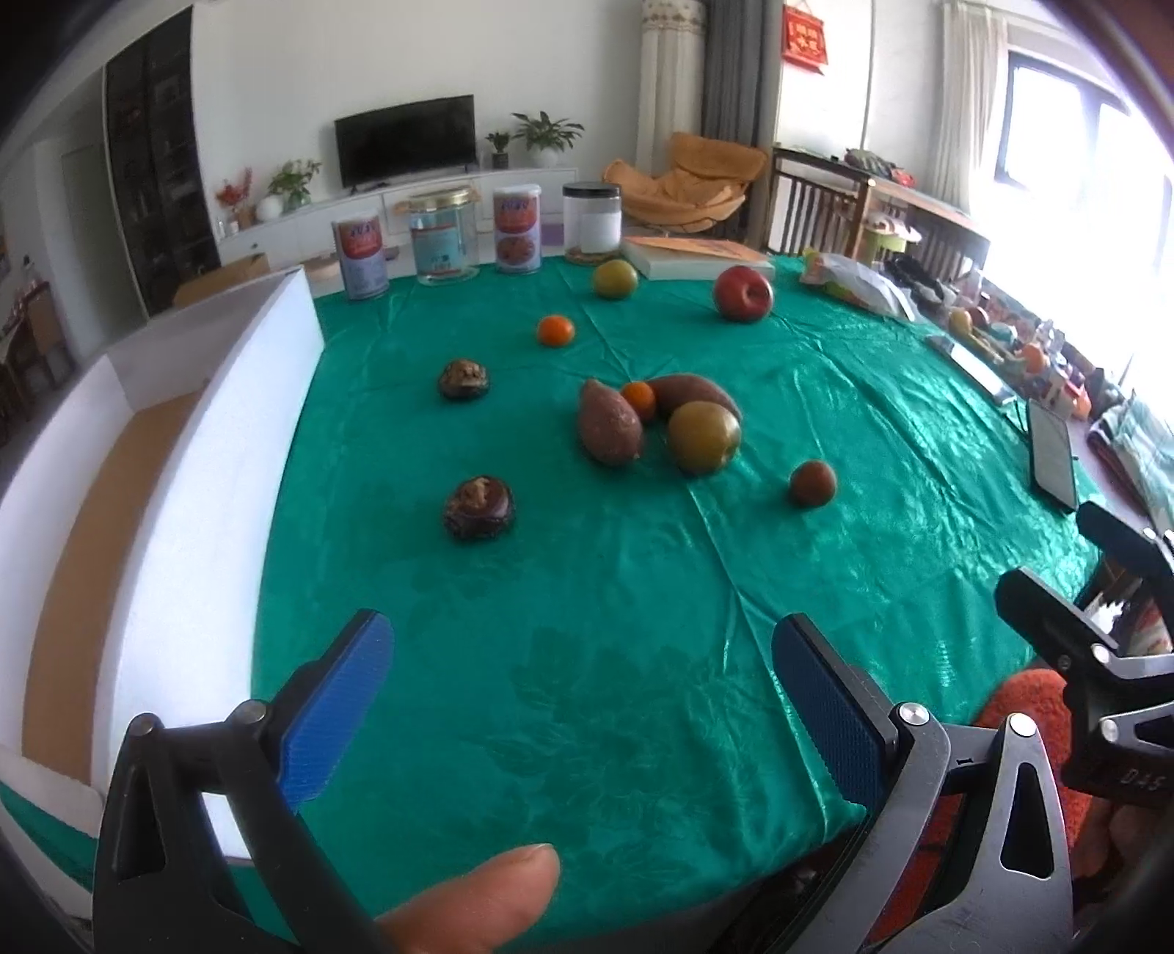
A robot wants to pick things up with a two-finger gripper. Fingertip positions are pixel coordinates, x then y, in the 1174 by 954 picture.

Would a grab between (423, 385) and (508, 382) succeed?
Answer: Yes

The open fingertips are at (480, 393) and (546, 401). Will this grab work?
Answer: No

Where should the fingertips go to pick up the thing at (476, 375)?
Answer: [[424, 383], [506, 393]]

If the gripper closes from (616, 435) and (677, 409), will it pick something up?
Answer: No

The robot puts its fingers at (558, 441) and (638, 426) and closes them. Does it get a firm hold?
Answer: Yes

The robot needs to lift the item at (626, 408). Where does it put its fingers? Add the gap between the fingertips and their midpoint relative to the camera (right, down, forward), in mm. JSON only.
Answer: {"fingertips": [[573, 400], [643, 473]], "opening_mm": 90, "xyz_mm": [17, -37, 315]}

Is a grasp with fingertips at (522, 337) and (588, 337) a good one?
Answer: Yes

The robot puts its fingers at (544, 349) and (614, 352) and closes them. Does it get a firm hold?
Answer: No

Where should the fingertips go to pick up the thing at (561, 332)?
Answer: [[519, 349], [586, 327]]

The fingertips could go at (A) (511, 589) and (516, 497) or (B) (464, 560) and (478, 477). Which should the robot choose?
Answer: B

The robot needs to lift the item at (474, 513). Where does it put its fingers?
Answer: [[473, 569], [492, 470]]

